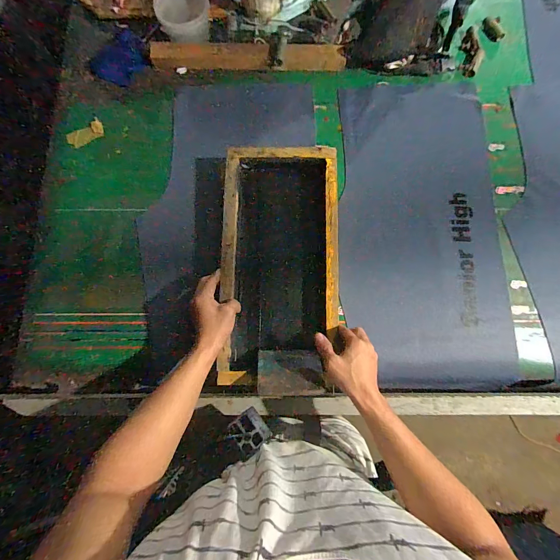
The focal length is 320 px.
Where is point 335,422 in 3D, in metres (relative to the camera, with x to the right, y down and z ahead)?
(0.117, 0.300, 0.679)

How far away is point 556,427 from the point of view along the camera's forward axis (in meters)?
1.507

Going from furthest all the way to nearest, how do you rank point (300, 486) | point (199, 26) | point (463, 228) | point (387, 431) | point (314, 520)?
point (199, 26) → point (463, 228) → point (387, 431) → point (300, 486) → point (314, 520)

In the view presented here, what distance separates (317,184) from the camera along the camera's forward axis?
2.068ft

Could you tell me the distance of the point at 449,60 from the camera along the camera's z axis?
0.749 m

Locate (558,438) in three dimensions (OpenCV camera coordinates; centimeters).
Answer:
(129.4, 73.7, 150.0)

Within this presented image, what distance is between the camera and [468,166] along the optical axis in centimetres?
69.9

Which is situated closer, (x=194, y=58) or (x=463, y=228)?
(x=463, y=228)

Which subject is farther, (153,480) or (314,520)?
(153,480)

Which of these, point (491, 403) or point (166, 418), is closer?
point (166, 418)

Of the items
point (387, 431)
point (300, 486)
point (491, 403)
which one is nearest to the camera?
point (300, 486)

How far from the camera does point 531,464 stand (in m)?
1.476

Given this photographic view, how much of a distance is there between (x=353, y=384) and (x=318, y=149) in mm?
444

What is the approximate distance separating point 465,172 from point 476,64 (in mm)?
281

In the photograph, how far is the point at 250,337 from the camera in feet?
2.003

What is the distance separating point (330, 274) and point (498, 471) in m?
1.541

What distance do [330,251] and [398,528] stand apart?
0.414 meters

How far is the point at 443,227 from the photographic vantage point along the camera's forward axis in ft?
2.201

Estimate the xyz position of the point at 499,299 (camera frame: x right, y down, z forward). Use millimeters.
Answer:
(429, 39, 631)

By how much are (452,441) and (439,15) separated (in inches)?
63.30

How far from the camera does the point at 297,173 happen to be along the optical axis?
636 millimetres

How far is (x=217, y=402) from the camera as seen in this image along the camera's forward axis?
613 mm

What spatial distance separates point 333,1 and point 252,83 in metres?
0.271
